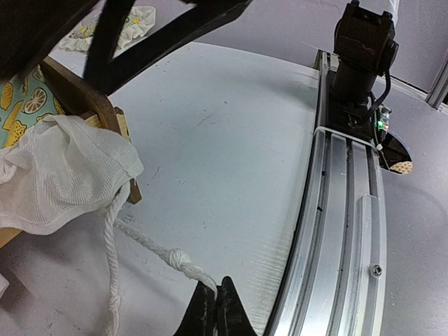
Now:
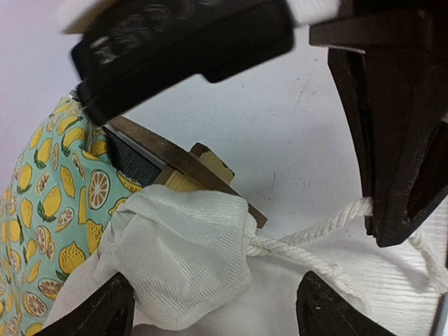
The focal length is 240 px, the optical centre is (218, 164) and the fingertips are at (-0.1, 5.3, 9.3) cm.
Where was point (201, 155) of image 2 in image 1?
[117, 114]
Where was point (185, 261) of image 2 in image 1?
[74, 171]
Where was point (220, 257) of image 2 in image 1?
[99, 177]
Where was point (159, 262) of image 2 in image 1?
[58, 163]
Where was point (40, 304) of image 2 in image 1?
out of view
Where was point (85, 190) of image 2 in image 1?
[21, 103]
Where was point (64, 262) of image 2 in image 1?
out of view
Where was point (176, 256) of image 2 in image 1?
[68, 165]
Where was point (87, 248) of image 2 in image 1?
[1, 145]
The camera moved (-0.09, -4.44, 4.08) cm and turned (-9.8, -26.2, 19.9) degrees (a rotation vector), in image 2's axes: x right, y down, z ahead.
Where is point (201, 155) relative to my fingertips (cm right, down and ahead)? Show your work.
Match in image 1: (117, 114)
Lens distortion: large, but it has little effect on this depth
Corrected for the turn = (117, 114) rotated by (9.8, 26.2, -19.9) degrees = (212, 94)
Parallax in y = 94 - 155 = -61 px
Pixels from centre = 94 - 164 = -70 px
Depth = (focal length · move down - pixels from centre · move ahead) / parallax = (240 · (-4.44) - (-70) · 4.08) / (-61) = (-1065.6 - (-285.6)) / (-61) = -780 / (-61) = 12.8 cm
Right of the camera = (x - centre x) · depth / focal length = (201 - 218) · 12.8 / 240 = -0.9 cm
Down from the camera = (y - centre y) · depth / focal length = (155 - 164) · 12.8 / 240 = -0.5 cm
From the fingertips = (right, down, depth) - fingertips = (-0.9, -0.5, 12.8) - (-0.1, 5.3, 9.3) = (-0.8, -5.8, 3.5) cm
Would the fingertips close on that exact spot? no
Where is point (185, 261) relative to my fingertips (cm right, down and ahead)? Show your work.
Match in image 1: (74, 171)
Lens distortion: large, but it has little effect on this depth
Corrected for the turn = (74, 171) rotated by (9.8, 26.2, -19.9) degrees = (199, 156)
Parallax in y = 156 - 261 = -105 px
Pixels from centre = 156 - 164 = -8 px
Depth = (focal length · move down - pixels from centre · move ahead) / parallax = (240 · (-4.44) - (-8) · 4.08) / (-105) = (-1065.6 - (-32.64)) / (-105) = -1032.96 / (-105) = 9.8 cm
Right of the camera ≈ -1.4 cm
Down from the camera ≈ 4.3 cm
From the fingertips = (right, down, depth) - fingertips = (-1.4, 4.3, 9.8) - (-0.1, 5.3, 9.3) = (-1.3, -1.0, 0.5) cm
Would the fingertips close on that exact spot? maybe
